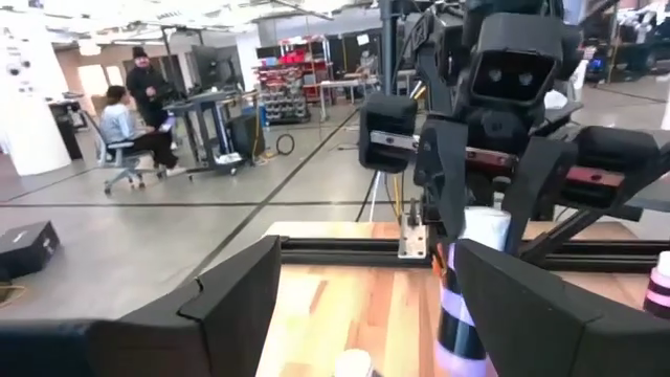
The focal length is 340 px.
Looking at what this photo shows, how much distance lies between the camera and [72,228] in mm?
3163

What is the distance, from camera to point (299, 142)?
5075 millimetres

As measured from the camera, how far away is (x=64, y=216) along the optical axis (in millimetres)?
3456

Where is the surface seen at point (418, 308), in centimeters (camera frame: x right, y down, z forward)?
(12.4, 18.0, 52.3)

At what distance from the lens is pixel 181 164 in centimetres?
441.9

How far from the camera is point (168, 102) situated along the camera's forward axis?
13.820ft

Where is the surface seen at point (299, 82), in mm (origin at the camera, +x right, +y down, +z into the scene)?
(-592, -1700, 5263)

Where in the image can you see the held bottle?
(464, 314)

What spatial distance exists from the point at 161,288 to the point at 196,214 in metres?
1.137

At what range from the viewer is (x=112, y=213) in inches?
135.04

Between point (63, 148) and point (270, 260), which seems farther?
point (63, 148)

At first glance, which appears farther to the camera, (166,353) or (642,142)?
(642,142)

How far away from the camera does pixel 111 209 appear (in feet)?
11.475

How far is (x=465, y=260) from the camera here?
0.100 m

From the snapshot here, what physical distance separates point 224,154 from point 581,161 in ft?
14.360

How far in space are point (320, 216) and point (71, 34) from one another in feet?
14.657

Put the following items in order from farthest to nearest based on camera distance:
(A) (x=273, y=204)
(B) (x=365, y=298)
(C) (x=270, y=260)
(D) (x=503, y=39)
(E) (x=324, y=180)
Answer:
(E) (x=324, y=180) → (A) (x=273, y=204) → (B) (x=365, y=298) → (D) (x=503, y=39) → (C) (x=270, y=260)

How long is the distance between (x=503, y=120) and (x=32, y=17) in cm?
593.4
